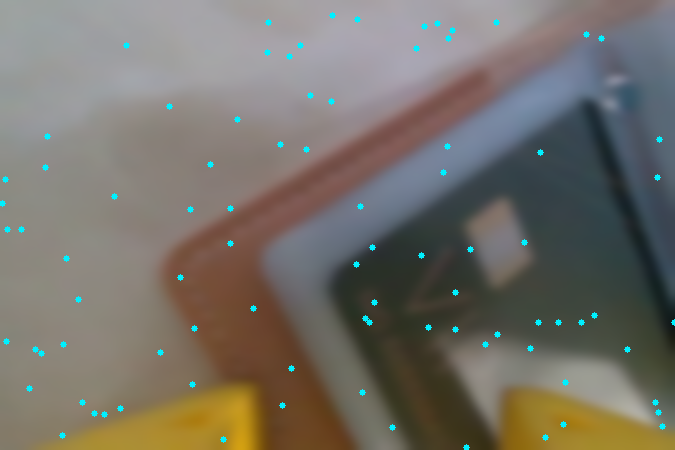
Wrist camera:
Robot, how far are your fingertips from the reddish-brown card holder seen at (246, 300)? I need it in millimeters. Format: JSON {"estimate_mm": 25}
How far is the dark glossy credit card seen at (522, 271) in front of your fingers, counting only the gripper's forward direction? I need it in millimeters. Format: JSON {"estimate_mm": 16}
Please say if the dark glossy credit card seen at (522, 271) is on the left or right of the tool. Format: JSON {"estimate": "right"}
